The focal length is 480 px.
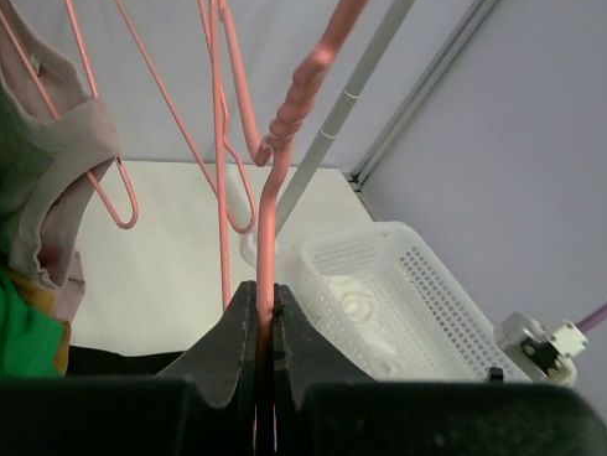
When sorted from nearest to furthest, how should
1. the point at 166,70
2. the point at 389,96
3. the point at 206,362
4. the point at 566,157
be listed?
1. the point at 206,362
2. the point at 166,70
3. the point at 566,157
4. the point at 389,96

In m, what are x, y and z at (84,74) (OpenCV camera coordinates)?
(-0.293, -0.205, 0.631)

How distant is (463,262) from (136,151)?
2.051ft

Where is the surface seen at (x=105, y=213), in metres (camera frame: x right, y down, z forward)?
(-0.290, -0.021, 0.692)

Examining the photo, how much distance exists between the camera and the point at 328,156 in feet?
3.386

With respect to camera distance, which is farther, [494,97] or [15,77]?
[494,97]

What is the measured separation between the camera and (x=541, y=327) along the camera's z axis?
0.332m

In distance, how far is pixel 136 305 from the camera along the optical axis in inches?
24.30

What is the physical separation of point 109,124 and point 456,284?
2.028 feet

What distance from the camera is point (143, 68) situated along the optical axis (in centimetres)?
67.3

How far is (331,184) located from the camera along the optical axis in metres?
1.023

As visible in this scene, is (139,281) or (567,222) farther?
(567,222)

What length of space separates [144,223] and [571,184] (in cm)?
66.1

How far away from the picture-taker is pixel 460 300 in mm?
784

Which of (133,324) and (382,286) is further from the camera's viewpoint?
(382,286)

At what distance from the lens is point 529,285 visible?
0.829 m

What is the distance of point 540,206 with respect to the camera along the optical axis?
80.9 cm

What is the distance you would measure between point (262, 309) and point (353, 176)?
3.320ft

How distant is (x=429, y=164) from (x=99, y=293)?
66.8 cm

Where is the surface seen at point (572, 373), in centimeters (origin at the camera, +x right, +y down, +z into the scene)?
(17.6, 9.6, 32.2)

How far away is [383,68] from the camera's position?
89.6cm

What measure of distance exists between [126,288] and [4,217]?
20.2 centimetres

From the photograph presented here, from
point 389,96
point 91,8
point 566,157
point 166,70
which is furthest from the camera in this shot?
point 389,96
